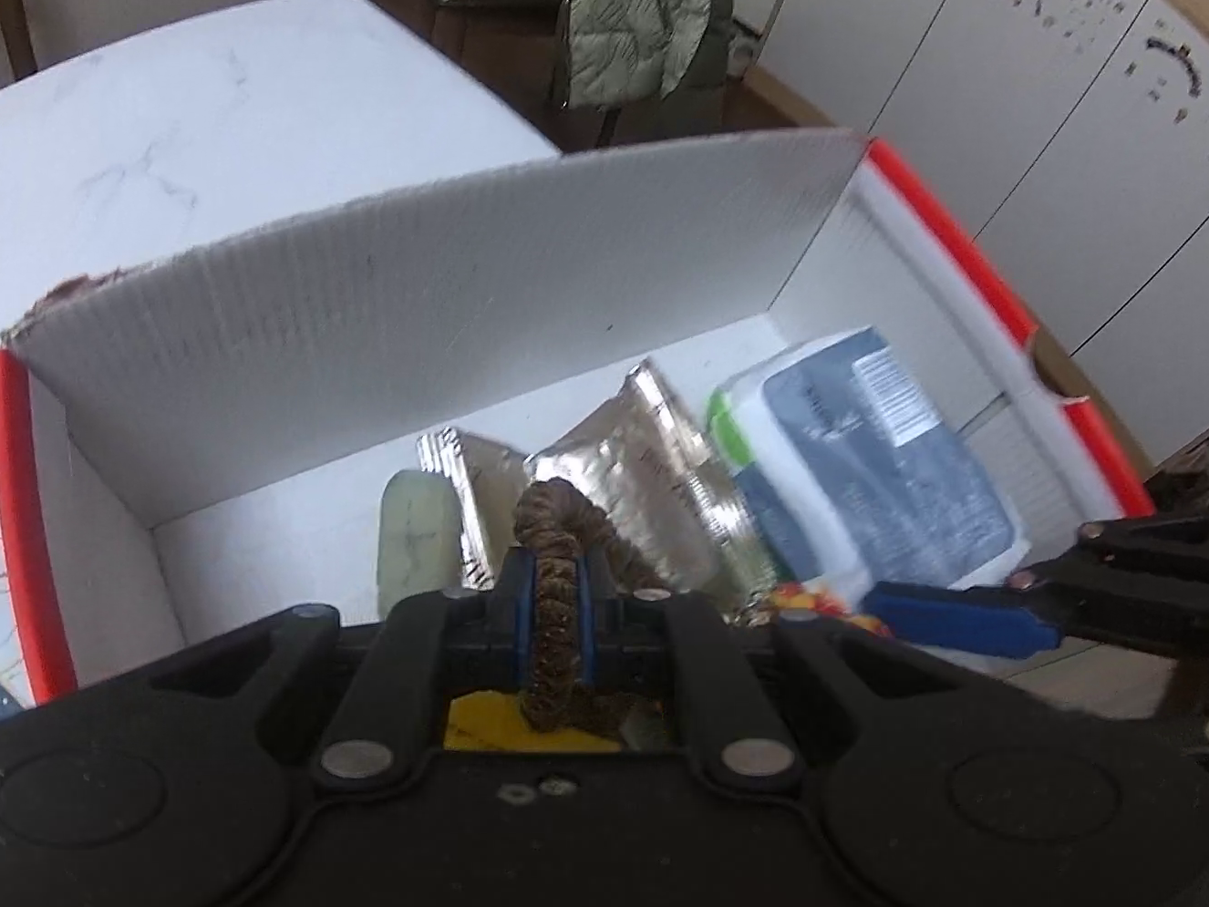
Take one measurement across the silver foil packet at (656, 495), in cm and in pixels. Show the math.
Physical span ≈ 8.3 cm
Endpoints: (589, 416), (754, 610)
Span in the image = √((754 − 589)² + (610 − 416)²) = 255 px
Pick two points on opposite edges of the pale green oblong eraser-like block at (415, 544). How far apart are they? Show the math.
Physical span ≈ 2.5 cm
Endpoints: (378, 544), (459, 544)
Span in the image = 459 − 378 = 81 px
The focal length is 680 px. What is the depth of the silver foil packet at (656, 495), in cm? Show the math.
Distance = focal length × physical span / span in the image = 680 × 8.3 / 255 = 22.1 cm
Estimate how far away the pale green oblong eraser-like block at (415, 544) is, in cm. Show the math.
Distance = focal length × physical span / span in the image = 680 × 2.5 / 81 = 21.0 cm
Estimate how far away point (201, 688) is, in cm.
7.3
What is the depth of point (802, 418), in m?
0.22
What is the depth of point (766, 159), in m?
0.20
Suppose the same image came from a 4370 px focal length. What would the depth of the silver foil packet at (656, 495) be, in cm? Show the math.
Distance = focal length × physical span / span in the image = 4370 × 8.3 / 255 = 142.2 cm
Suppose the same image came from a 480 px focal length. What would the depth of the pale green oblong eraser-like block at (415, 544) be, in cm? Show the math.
Distance = focal length × physical span / span in the image = 480 × 2.5 / 81 = 14.8 cm
